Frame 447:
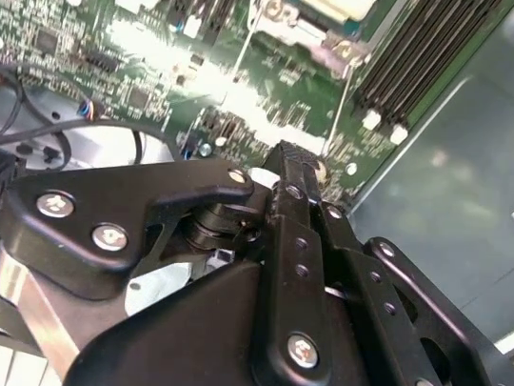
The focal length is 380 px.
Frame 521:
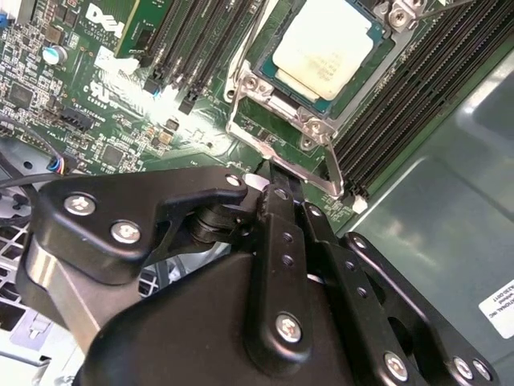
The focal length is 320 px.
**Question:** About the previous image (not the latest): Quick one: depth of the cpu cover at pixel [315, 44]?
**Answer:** 206 mm

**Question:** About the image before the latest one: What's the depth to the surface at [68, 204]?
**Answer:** 72 mm

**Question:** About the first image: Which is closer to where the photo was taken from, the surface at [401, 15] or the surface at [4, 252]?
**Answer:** the surface at [4, 252]

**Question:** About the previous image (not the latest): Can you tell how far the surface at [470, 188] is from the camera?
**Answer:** 180 mm

